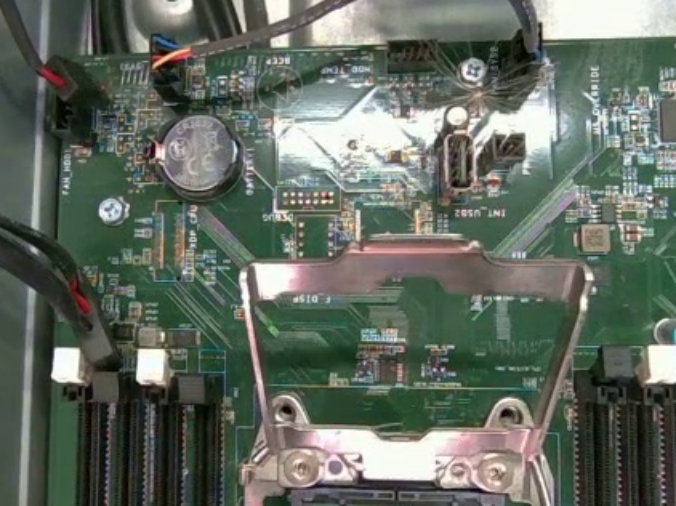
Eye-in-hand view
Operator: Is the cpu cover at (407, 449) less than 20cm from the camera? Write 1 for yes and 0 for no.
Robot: 1
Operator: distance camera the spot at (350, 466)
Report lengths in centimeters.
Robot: roughly 15.0cm
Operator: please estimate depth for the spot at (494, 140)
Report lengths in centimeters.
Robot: roughly 15.7cm
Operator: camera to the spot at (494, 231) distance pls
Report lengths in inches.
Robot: roughly 6.4in
